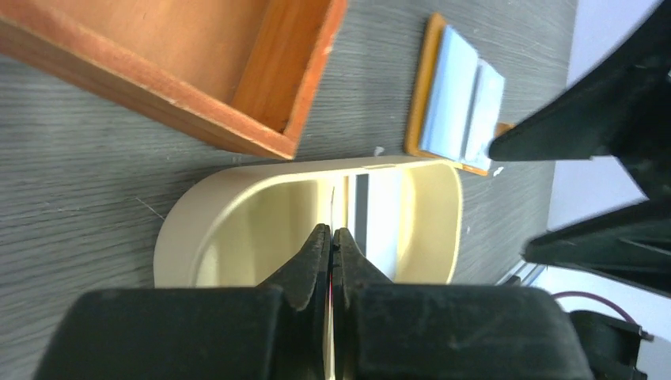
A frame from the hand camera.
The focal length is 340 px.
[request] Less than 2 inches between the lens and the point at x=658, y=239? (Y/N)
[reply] N
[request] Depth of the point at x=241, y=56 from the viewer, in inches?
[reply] 5.8 inches
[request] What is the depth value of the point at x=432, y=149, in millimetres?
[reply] 264 millimetres
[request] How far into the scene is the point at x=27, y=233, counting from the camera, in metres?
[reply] 0.107 metres
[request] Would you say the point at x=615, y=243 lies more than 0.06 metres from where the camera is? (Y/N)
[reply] Y
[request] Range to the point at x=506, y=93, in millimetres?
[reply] 379 millimetres
